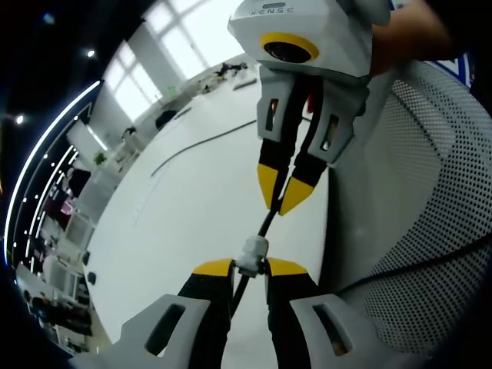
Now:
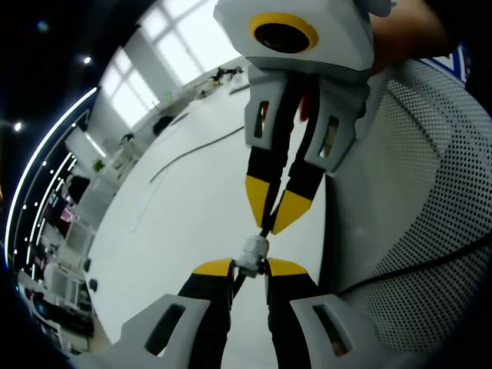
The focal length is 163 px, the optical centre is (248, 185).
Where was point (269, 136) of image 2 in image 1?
[278, 129]
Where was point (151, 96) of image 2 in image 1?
[154, 90]
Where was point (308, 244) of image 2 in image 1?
[310, 241]
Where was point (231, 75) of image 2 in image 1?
[236, 71]
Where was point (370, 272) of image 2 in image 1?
[370, 271]
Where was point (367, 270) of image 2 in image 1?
[367, 269]
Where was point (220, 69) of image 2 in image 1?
[224, 65]
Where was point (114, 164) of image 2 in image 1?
[115, 157]
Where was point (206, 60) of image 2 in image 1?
[210, 55]
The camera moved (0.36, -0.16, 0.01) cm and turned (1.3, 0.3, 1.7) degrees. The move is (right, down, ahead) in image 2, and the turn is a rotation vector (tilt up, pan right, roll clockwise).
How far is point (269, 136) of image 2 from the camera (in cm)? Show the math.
Match in image 1: (278, 129)
Lens distortion: small
With the camera's turn undone = (278, 129) rotated by (-1.3, -0.3, -1.7) degrees = (275, 132)
Parallax in x = 275 - 269 = 6 px, too small to triangulate
Depth by eye: about 10.8 cm
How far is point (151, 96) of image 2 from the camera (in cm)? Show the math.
Match in image 1: (154, 90)
Lens distortion: too large to triangulate
Depth by eye: about 231.6 cm
